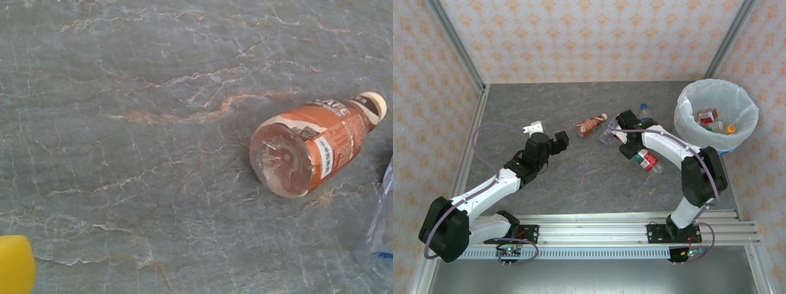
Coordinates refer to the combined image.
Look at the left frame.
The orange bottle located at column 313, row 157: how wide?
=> 2.1 inches
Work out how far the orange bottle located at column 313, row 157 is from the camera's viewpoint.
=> 9.8 inches
